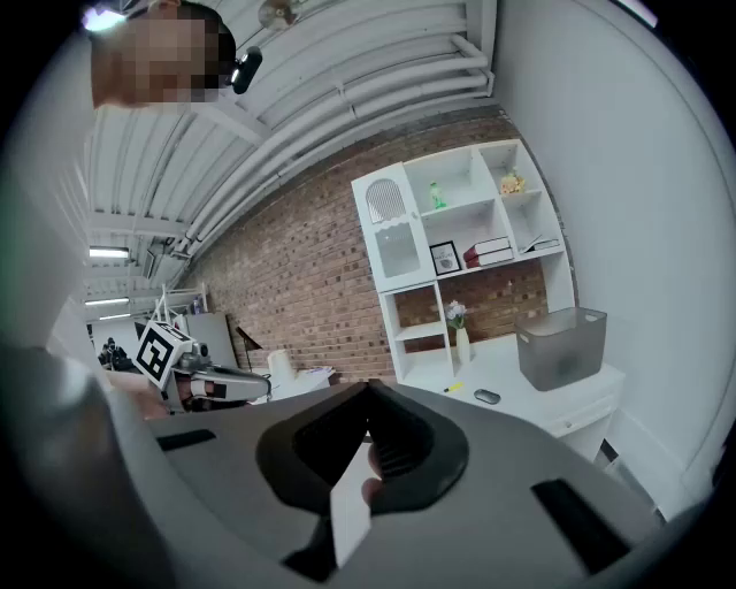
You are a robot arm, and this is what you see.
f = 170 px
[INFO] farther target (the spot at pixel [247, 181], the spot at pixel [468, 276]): the spot at pixel [247, 181]
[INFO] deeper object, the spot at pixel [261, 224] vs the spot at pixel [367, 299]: the spot at pixel [261, 224]
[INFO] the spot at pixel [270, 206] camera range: 1.5 m
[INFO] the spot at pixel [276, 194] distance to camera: 1.5 m
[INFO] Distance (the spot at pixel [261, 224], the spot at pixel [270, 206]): 0.2 m
